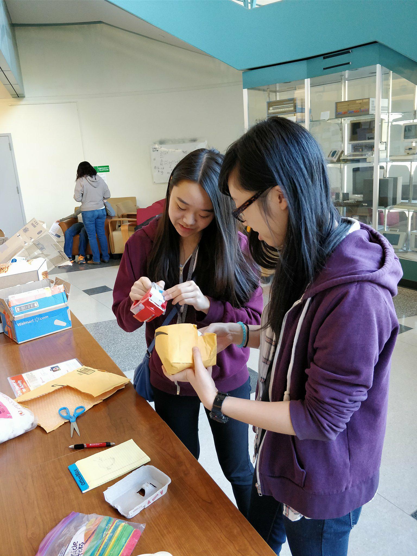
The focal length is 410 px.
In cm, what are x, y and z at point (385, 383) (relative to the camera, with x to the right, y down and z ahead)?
(35, 21, 83)

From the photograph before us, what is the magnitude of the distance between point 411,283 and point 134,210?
5.30 metres

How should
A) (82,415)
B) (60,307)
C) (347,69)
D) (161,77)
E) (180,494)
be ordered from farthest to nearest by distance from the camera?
1. (161,77)
2. (347,69)
3. (60,307)
4. (82,415)
5. (180,494)

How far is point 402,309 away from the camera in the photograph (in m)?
3.87

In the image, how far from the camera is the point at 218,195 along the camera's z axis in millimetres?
1279

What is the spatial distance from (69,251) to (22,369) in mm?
5919

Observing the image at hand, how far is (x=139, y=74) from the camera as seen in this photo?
8.00m

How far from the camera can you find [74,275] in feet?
20.1

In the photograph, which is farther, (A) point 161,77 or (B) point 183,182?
(A) point 161,77

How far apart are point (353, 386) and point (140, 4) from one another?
196 inches

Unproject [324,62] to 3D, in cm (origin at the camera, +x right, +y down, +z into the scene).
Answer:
(126, -234, 449)

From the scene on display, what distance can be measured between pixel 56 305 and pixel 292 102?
13.6ft

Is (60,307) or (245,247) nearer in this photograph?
(245,247)

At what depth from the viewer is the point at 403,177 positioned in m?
4.47

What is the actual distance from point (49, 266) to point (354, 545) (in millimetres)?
1984

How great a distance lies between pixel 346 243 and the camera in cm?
78

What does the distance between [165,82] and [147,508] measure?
8.39 metres

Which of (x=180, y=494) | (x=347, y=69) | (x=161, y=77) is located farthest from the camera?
(x=161, y=77)

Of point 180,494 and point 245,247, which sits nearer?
point 180,494

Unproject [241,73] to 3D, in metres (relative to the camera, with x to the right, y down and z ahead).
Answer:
(0.61, -3.83, 7.75)

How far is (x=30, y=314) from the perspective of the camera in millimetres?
1794

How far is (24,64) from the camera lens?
7.61 meters

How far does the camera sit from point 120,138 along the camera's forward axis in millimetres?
8180
